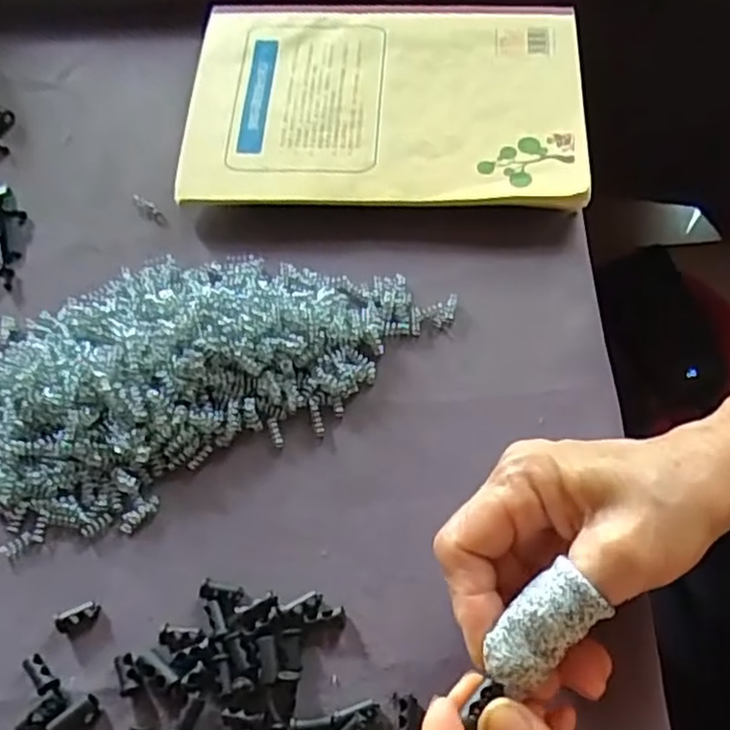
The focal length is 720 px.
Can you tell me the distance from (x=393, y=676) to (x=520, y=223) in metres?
0.225

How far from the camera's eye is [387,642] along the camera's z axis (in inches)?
10.85

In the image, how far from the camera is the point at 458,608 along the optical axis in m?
0.228

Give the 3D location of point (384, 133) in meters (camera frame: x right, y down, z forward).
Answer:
(0.013, -0.116, 0.386)

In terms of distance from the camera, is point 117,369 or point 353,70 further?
point 353,70

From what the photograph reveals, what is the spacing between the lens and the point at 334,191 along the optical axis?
37.5 cm

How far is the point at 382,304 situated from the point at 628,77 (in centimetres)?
26.8

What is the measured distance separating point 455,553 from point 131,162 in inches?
11.60

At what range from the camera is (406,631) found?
0.276 metres

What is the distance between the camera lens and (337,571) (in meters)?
0.292

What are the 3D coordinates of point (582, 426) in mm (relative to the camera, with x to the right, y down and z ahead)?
(98, 29, 310)

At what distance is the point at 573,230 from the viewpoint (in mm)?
366

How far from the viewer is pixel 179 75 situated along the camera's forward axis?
45.5 centimetres

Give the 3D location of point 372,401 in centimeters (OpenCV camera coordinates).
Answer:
(0.5, 1.9, 32.8)

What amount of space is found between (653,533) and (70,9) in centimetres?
45.5

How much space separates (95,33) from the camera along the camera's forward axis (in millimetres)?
478

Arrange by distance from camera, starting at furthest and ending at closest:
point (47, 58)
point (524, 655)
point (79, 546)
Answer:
point (47, 58)
point (79, 546)
point (524, 655)

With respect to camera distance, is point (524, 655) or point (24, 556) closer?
point (524, 655)

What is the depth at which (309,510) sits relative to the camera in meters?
0.306

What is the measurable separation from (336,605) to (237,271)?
6.65 inches

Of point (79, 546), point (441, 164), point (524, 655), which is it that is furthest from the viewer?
point (441, 164)

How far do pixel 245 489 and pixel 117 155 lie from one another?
214mm

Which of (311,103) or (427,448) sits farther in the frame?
(311,103)
